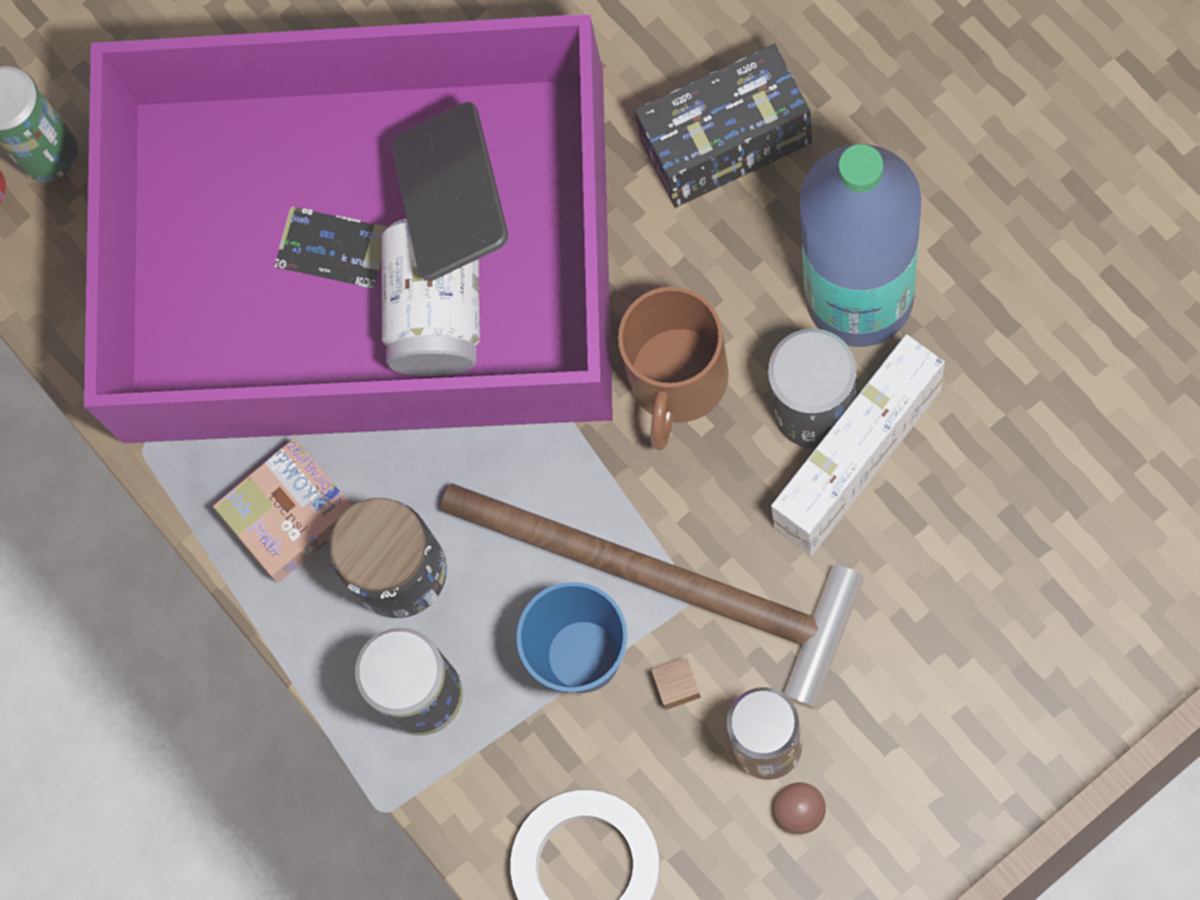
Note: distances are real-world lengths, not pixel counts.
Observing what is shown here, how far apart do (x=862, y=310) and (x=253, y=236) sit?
51.8cm

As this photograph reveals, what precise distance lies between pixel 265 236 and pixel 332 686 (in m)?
0.38

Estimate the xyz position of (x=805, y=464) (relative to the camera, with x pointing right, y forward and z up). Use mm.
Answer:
(157, 2130, -11)

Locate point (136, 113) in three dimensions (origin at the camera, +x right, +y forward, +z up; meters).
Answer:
(-0.387, 2.333, 0.281)

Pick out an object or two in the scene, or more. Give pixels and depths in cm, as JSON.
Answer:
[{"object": "phone", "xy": [449, 191], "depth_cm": 220.2}, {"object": "box", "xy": [284, 510], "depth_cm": 221.7}]

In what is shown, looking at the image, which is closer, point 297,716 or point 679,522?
point 679,522

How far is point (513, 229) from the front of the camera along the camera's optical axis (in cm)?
228.6

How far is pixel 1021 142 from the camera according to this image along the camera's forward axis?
2269 mm

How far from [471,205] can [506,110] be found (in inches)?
6.22

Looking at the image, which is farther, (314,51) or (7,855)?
(7,855)

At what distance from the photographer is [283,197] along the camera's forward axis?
2310 millimetres

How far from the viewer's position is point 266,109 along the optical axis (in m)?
2.33

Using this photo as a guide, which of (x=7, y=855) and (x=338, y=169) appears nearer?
(x=338, y=169)

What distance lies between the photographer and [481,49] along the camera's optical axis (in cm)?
224.1

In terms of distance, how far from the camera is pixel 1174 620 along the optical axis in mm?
2166

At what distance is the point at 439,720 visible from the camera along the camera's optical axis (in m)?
2.15

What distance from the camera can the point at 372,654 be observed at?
208.9 cm

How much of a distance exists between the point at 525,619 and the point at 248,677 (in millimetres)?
883
